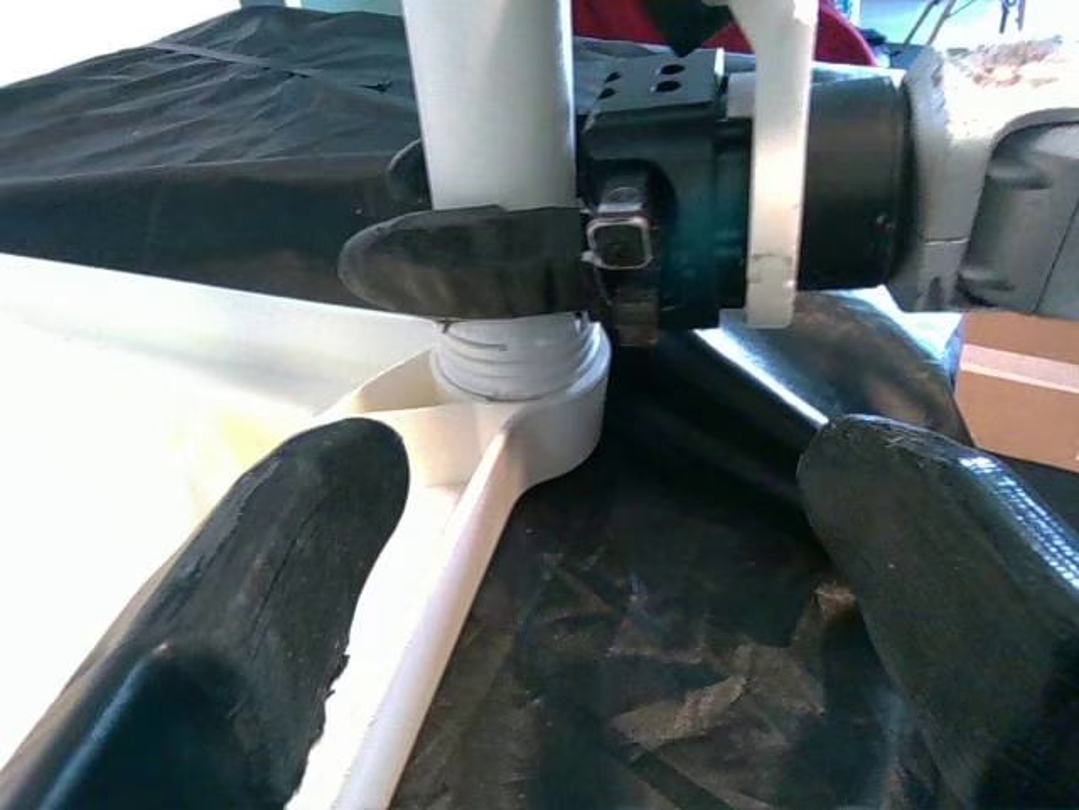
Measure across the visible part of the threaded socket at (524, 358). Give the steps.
True span ≈ 4.9 cm
Edges: (430, 365), (608, 352)
Span in the image = √((608 - 430)² + (365 - 352)²) = 178 px
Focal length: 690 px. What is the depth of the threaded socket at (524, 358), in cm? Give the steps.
Depth = focal length · true span / span in the image = 690 · 4.9 / 178 = 19.0 cm
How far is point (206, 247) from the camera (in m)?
0.272
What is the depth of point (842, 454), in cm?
9.1
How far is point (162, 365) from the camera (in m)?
0.238
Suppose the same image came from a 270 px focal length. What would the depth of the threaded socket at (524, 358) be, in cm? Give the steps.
Depth = focal length · true span / span in the image = 270 · 4.9 / 178 = 7.4 cm
